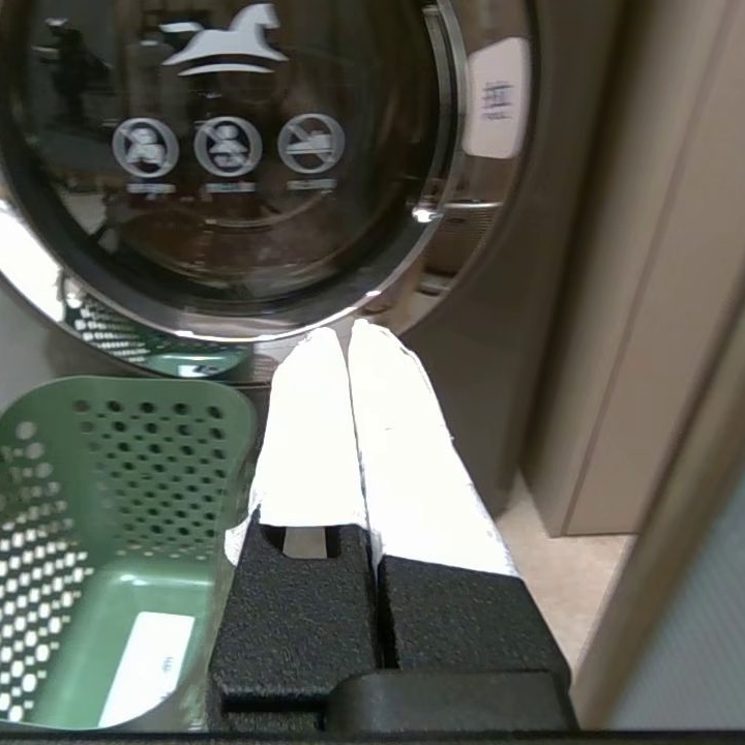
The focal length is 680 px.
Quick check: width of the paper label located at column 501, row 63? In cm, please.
5.4 centimetres.
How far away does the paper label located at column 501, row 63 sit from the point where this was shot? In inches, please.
22.0 inches.
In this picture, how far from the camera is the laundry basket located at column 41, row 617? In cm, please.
77.8 centimetres.
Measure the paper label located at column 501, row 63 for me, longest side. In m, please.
0.094 metres.
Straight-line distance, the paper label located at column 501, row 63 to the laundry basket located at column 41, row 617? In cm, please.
73.8 centimetres.
